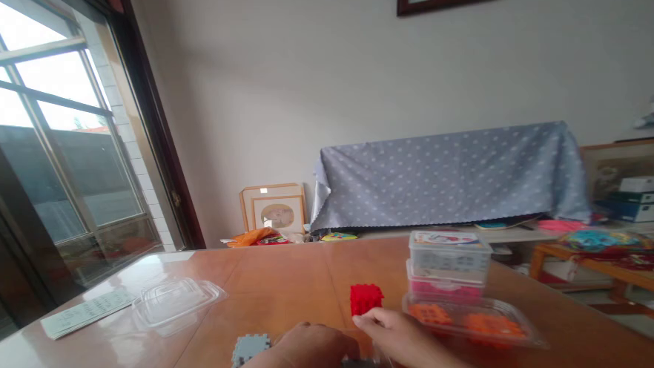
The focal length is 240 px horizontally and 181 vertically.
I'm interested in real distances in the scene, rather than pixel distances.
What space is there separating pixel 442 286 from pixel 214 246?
1.897m

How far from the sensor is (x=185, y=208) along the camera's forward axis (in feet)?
4.881

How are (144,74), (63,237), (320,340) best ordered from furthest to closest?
(63,237) > (144,74) > (320,340)

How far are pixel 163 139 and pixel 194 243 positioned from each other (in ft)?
3.119

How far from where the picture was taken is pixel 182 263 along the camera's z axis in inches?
29.59

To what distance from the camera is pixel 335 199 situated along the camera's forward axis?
153.6cm

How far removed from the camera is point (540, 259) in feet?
4.891

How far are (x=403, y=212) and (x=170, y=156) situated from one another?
1.561 m

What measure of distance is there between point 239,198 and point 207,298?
142.1cm

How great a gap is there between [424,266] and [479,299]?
0.119 metres

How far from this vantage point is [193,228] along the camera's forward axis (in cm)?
151.0

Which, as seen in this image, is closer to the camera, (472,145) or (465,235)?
(465,235)

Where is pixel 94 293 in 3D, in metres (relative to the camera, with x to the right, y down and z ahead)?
(-0.768, 0.475, 0.581)

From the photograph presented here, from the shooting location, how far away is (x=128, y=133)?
1463 millimetres

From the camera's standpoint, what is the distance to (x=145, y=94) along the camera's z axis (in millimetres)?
1290

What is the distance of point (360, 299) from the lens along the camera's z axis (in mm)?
416

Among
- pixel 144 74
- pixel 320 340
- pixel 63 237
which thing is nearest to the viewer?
pixel 320 340

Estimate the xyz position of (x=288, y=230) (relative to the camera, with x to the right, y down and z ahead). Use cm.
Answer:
(-28.6, 45.4, 165.9)

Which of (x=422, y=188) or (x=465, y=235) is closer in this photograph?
(x=465, y=235)

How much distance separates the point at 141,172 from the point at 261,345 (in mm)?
1655

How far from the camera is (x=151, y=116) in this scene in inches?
51.72

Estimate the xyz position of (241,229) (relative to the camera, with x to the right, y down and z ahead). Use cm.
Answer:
(-69.8, 49.3, 179.3)
